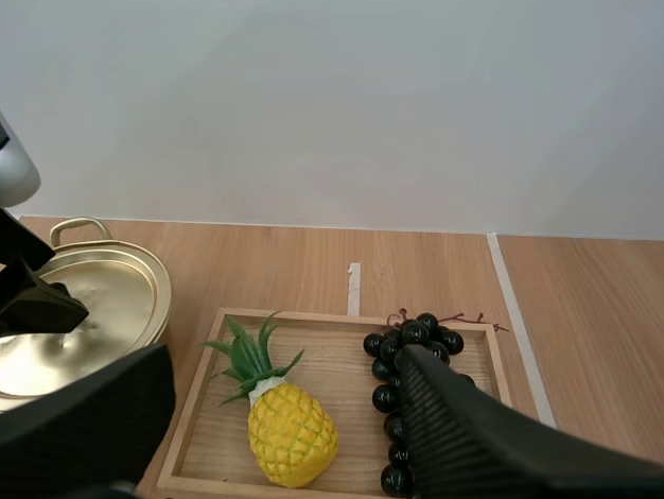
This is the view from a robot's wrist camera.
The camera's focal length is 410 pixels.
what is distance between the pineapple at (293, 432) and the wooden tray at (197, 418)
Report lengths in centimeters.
10.8 centimeters
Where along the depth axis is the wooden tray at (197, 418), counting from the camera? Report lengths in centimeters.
That's 33.7 centimeters.
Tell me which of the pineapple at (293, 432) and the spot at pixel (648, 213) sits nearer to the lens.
Should be the pineapple at (293, 432).
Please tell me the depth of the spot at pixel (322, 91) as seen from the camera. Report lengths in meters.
Close to 0.391 meters.
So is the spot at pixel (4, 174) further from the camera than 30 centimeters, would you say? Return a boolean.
false
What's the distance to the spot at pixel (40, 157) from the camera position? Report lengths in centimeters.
About 47.2 centimeters from the camera.
